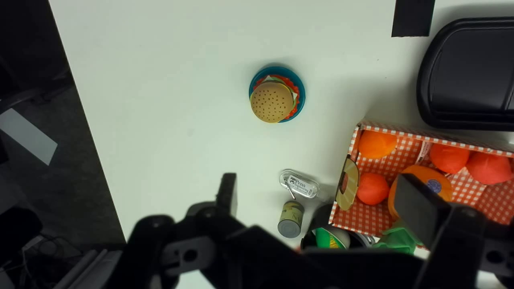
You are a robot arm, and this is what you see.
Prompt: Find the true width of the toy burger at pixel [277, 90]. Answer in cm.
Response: 9.4 cm.

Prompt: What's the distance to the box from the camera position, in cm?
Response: 48.8 cm.

